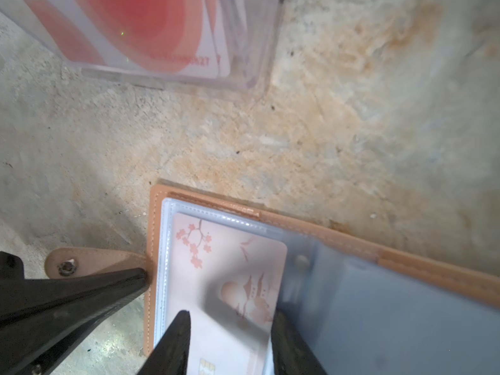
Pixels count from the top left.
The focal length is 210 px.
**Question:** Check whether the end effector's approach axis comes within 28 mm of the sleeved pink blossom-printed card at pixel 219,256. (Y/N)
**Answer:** Y.

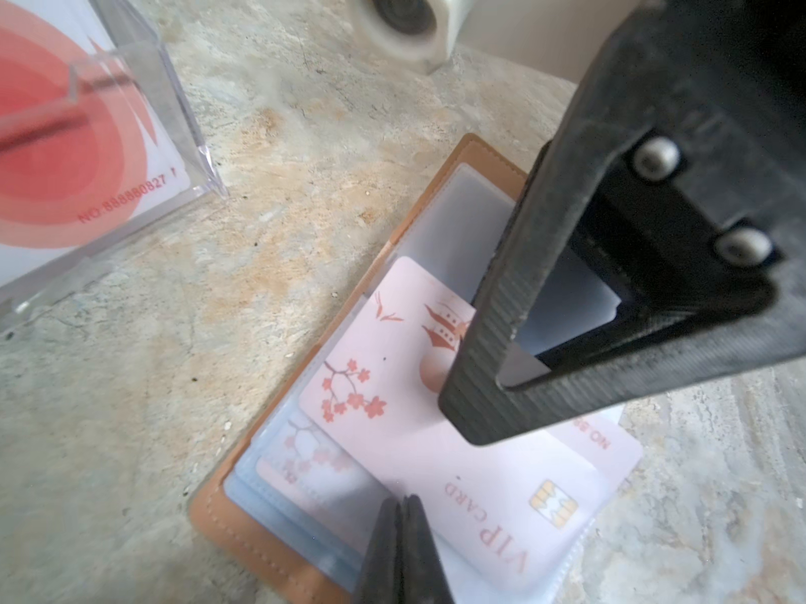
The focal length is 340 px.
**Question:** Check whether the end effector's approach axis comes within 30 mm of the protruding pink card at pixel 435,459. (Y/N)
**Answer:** Y.

